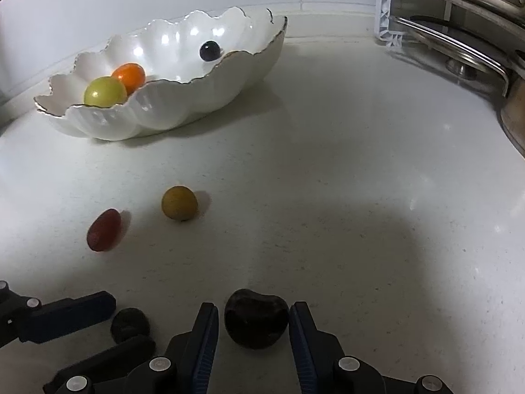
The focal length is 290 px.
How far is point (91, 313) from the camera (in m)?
0.130
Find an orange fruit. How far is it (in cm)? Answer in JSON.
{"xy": [129, 76], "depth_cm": 27.4}
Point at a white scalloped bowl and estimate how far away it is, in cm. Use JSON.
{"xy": [175, 110], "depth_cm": 19.5}
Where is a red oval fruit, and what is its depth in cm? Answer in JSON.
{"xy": [104, 229], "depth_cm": 16.9}
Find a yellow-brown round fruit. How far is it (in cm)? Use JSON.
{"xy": [180, 203], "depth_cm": 17.0}
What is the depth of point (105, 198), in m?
0.205
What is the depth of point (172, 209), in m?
0.171
